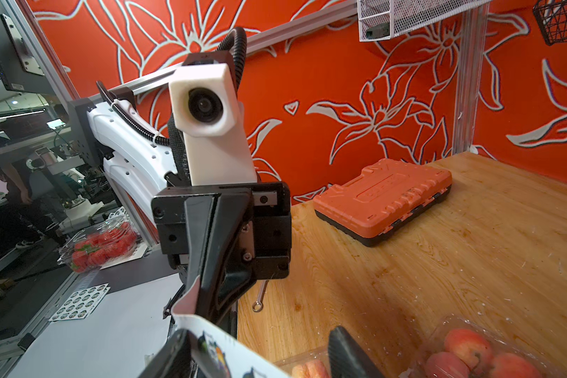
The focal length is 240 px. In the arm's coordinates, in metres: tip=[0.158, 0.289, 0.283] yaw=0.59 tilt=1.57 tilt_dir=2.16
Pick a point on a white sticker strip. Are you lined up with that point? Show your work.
White sticker strip: at (245, 366)
Going straight down, the gripper lands: below the image
Gap right in the image ~ -0.001 m
Gap up in the image ~ -0.018 m, ignoring height (the point only appears above the landing spot because of the viewpoint)
Image right, in the arm's axes = (cos(yaw), sin(yaw)) = (cos(0.59), sin(0.59)) = (0.831, 0.556)
Image up, in the arm's axes = (-sin(yaw), cos(yaw)) = (-0.556, 0.831)
Move = gap right * image right + gap up * image up = -0.001 * (0.831, 0.556) + (-0.018) * (-0.556, 0.831) = (0.009, -0.016) m
Goal = tip + move = (0.158, 0.289) + (0.009, -0.016) = (0.167, 0.273) m
Length of the move = sqrt(0.009**2 + (-0.016)**2) = 0.018 m
Lined up (within 0.02 m)? 0.018 < 0.02, so yes
